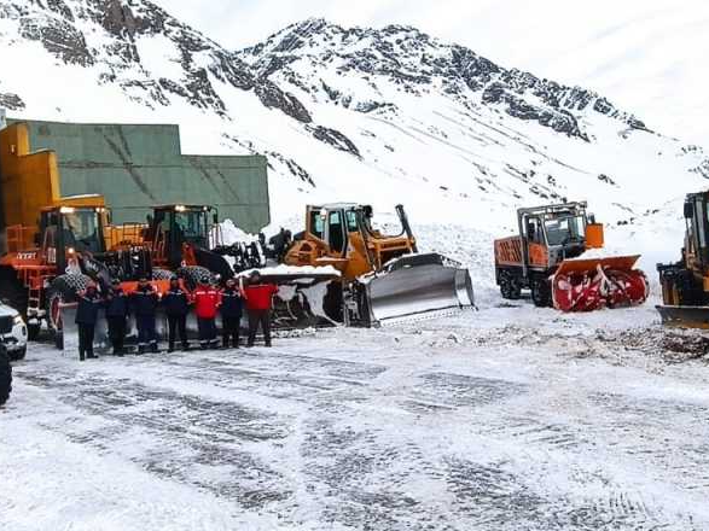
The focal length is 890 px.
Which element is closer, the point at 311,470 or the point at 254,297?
the point at 311,470

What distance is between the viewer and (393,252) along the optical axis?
17.5 metres

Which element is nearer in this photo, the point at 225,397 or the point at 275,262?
the point at 225,397

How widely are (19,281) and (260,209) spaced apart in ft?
64.5

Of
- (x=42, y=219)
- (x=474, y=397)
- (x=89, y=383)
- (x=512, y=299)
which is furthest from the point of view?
(x=512, y=299)

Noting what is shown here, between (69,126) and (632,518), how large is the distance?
28.6 m

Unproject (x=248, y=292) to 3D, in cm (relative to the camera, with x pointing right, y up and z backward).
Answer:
(-170, -43, -1423)

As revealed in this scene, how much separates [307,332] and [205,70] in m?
63.2

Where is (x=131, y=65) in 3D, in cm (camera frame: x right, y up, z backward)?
(-1703, 1522, -6766)

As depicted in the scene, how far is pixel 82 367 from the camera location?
40.4ft

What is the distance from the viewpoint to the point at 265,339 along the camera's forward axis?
1432 cm

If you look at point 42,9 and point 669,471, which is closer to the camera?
point 669,471

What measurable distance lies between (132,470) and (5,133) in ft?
60.1

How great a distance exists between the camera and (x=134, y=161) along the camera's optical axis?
31809 millimetres

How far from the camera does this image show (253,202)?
118ft

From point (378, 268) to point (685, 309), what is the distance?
623cm

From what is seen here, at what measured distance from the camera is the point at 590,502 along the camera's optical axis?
5.25 meters

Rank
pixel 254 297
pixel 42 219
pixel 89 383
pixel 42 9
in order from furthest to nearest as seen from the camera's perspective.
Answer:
pixel 42 9 → pixel 42 219 → pixel 254 297 → pixel 89 383

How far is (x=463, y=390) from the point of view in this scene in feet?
29.5

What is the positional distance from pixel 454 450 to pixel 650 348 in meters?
5.83

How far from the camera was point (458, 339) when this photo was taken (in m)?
13.4

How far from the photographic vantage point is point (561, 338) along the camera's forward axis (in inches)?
505

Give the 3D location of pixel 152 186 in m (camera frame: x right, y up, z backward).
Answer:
(-7.34, 2.88, -32.32)
